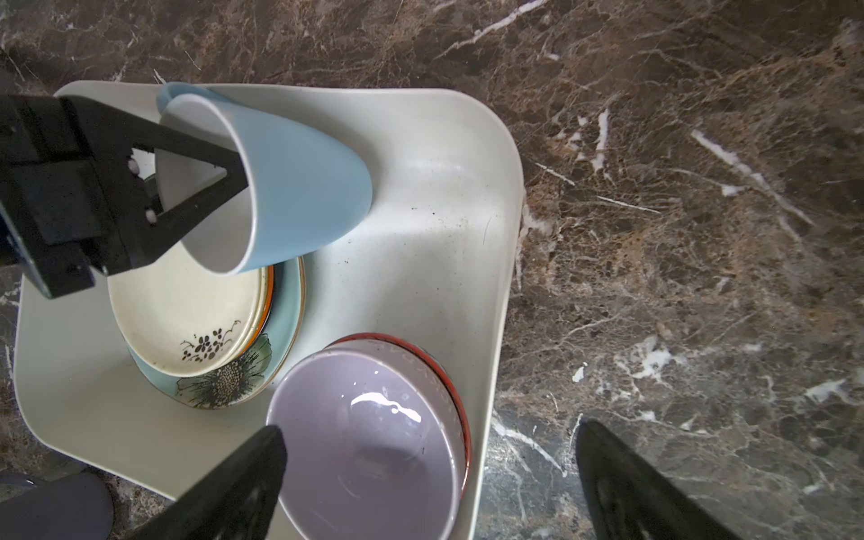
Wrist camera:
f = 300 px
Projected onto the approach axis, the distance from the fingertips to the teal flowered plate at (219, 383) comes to 13 cm.
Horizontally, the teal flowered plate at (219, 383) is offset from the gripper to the left.
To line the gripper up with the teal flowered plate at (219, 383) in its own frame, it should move 18 cm left and 11 cm down.
